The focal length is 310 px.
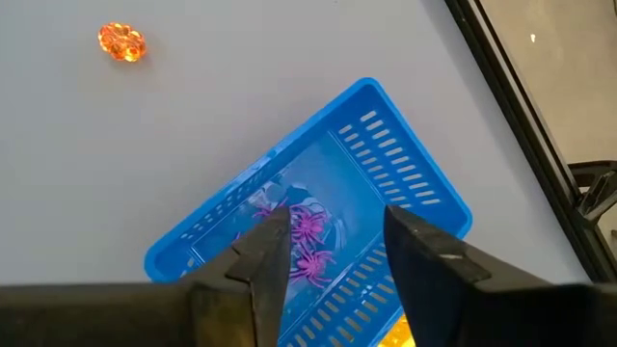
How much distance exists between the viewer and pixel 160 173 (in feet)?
0.618

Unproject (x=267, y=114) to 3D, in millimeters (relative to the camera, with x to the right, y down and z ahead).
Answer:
(-26, -40, 214)

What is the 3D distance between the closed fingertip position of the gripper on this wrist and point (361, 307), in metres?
0.100

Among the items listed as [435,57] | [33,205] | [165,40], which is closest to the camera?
[33,205]

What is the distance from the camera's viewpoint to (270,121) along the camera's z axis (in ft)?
0.703

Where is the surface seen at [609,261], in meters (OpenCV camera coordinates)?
(0.289, 0.085, 0.295)

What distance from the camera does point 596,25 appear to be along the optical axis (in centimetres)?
167.7

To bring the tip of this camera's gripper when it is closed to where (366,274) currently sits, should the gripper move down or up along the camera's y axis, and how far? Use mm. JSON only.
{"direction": "down", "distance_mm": 49}

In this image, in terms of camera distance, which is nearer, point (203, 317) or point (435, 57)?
point (203, 317)

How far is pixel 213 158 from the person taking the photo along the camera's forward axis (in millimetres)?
200

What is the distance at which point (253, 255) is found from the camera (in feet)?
0.230

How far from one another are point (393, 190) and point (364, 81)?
0.277 feet

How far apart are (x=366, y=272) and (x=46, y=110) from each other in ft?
0.703

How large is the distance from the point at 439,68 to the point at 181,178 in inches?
8.92

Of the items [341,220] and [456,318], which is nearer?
[456,318]

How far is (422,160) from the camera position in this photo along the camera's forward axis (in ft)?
0.620

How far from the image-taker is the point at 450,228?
0.637 ft

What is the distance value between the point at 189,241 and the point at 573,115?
198.8 centimetres

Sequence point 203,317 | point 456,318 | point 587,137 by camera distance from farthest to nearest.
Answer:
point 587,137, point 456,318, point 203,317

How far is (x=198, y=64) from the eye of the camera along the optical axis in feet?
0.664

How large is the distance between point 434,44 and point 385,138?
130 millimetres

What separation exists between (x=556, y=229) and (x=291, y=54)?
11.60 inches

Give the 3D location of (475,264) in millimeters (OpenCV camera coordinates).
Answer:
(35, 19, 65)

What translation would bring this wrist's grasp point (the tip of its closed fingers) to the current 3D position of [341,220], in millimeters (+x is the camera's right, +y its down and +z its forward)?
(15, 15, 113)

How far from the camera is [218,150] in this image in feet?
0.660

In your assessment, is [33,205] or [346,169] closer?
[33,205]

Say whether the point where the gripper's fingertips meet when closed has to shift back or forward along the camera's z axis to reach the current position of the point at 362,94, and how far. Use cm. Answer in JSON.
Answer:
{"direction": "forward", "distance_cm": 7.5}
